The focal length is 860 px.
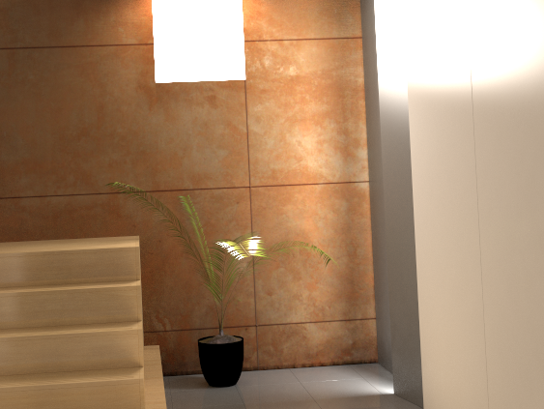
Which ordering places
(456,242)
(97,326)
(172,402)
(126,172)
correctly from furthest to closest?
(126,172) → (172,402) → (97,326) → (456,242)

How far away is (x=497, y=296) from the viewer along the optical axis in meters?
3.29

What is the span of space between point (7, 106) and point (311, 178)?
6.75 ft

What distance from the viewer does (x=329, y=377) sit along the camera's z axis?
18.0ft

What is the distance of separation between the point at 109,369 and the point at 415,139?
1819mm

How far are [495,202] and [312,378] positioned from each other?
2537mm

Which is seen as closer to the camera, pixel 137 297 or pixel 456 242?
pixel 456 242

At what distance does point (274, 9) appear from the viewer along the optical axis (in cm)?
569

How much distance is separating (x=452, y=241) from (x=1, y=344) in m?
2.13

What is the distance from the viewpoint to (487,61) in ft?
10.6

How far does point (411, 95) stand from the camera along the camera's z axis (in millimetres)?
4137

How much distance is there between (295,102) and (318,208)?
0.73m

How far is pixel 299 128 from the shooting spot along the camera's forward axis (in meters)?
5.74

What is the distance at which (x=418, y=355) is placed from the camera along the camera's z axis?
4.72 meters

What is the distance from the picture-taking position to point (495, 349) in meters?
3.34

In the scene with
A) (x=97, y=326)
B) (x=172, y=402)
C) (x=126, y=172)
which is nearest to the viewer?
(x=97, y=326)

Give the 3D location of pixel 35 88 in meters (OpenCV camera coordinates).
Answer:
(-1.54, -0.75, 5.46)

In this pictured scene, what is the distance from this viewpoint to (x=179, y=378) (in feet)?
18.3

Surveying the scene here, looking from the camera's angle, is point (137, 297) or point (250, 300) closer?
point (137, 297)

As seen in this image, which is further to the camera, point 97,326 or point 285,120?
point 285,120

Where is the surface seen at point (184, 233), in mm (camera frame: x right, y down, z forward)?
(-580, 190, 5635)

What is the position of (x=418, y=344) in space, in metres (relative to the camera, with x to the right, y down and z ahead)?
(0.78, 0.75, 4.71)

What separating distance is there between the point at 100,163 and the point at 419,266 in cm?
235
